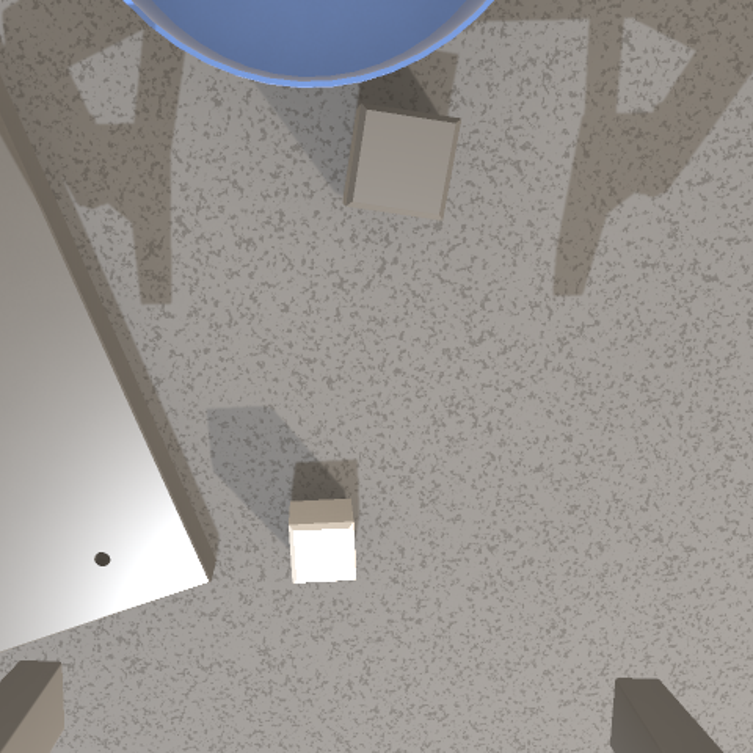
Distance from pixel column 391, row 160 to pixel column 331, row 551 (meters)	0.105 m
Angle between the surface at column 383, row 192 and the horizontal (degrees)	0 deg
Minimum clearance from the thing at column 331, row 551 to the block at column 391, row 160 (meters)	0.084 m
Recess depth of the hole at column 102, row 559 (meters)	0.004 m
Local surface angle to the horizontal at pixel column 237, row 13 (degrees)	0 deg
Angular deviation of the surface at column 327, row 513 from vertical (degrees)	0 deg
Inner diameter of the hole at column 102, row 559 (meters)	0.005 m
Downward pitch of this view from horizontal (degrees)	74 deg
